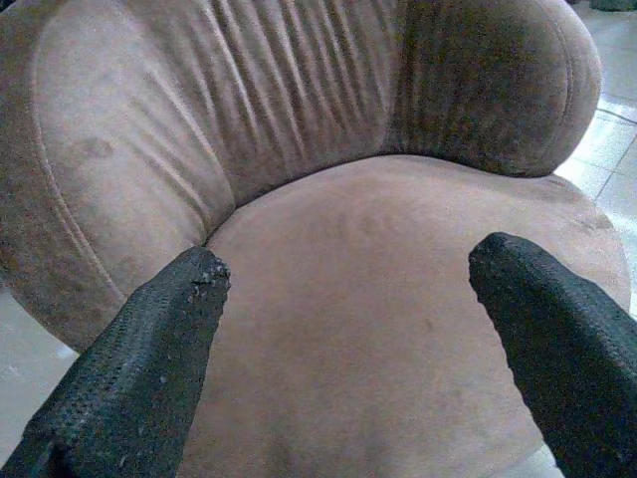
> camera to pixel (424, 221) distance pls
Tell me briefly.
The camera is 62.5 centimetres from pixel (424, 221).
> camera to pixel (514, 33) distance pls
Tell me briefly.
The camera is 63.1 centimetres from pixel (514, 33).
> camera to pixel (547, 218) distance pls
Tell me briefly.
The camera is 64.0 centimetres from pixel (547, 218).
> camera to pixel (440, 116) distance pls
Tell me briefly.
The camera is 73.9 centimetres from pixel (440, 116).
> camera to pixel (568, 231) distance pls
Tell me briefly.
The camera is 62.1 centimetres from pixel (568, 231).
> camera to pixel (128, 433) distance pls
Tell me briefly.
The camera is 6.0 centimetres from pixel (128, 433).
